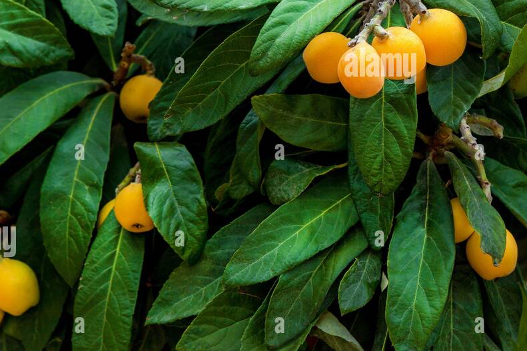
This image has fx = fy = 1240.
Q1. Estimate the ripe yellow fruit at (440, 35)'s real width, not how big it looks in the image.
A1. 3.7 centimeters

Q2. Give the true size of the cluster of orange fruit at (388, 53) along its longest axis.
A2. 10.4 centimeters

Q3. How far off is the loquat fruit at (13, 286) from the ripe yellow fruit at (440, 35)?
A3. 36.7 centimeters

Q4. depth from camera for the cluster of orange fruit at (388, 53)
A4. 78.6 centimeters

